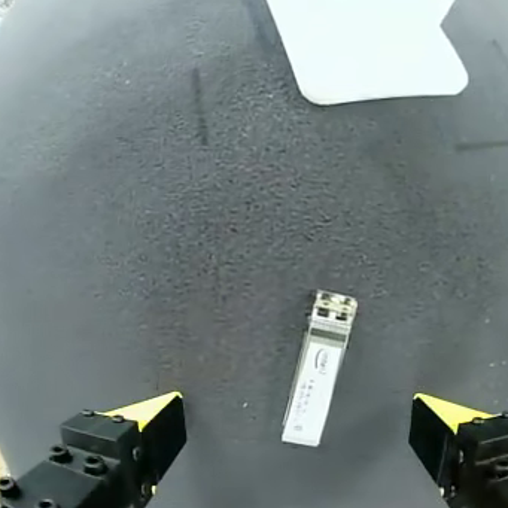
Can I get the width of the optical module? The optical module: about 1.4 cm.
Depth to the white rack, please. About 10.8 cm.
